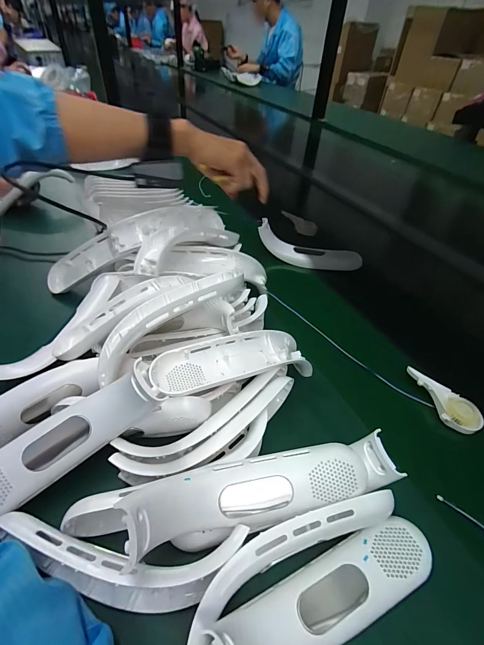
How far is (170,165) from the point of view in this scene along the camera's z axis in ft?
1.478

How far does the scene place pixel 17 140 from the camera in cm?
35.9

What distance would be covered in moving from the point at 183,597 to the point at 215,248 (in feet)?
1.313

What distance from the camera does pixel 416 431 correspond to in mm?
454

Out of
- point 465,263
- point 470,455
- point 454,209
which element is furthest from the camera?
point 454,209

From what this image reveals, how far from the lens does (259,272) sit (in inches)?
19.71

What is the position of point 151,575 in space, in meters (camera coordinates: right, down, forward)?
(-0.062, 0.172, 0.203)

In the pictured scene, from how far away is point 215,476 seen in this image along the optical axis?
0.246 m

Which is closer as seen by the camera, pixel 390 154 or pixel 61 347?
pixel 61 347

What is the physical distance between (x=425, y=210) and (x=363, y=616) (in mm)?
1286

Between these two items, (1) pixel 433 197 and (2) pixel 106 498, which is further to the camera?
(1) pixel 433 197

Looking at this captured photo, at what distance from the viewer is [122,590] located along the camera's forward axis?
228 mm

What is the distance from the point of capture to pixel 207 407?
0.307m

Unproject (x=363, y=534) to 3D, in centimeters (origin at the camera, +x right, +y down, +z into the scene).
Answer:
(10.1, 17.7, 25.9)

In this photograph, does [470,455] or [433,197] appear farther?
[433,197]

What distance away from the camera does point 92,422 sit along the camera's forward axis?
27.8 centimetres

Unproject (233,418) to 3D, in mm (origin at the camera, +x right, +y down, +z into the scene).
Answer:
(-9, 94, 301)

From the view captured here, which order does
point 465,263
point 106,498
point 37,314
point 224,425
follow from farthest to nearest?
point 465,263 → point 37,314 → point 224,425 → point 106,498

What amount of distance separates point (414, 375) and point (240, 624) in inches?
12.74

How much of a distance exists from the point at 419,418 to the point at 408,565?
25.2cm

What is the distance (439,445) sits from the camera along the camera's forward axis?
0.436 m

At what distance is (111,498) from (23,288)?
0.487 metres

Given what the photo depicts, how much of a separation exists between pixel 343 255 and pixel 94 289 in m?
0.434
